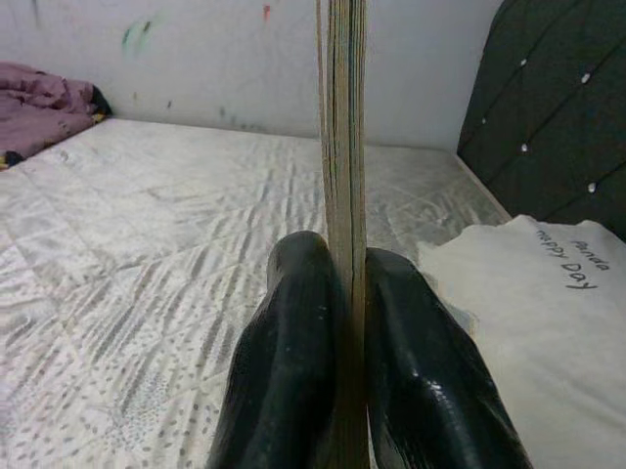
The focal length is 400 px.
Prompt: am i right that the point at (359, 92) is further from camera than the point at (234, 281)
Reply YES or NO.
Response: NO.

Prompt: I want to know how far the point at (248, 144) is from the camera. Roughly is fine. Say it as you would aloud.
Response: One hundred thirty-two centimetres.

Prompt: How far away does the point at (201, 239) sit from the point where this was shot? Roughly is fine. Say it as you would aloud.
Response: Eighty-one centimetres.

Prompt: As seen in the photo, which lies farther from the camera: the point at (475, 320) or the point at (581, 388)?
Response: The point at (475, 320).

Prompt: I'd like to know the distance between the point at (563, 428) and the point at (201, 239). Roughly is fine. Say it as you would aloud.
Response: Sixty-six centimetres.

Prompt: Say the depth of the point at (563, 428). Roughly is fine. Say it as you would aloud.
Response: Thirty-eight centimetres.

